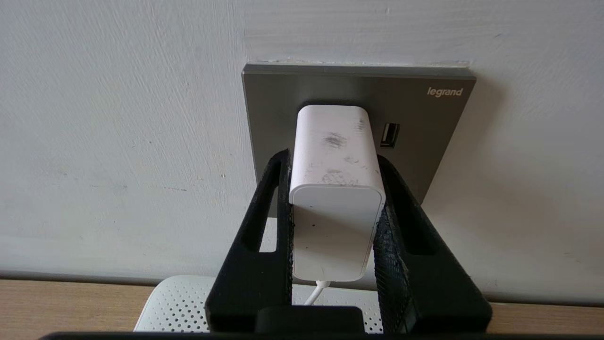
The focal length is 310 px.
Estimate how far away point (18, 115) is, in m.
0.142
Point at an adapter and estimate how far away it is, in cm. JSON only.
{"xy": [336, 189], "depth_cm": 9.3}
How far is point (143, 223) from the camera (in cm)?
19.8
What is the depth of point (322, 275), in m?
0.124
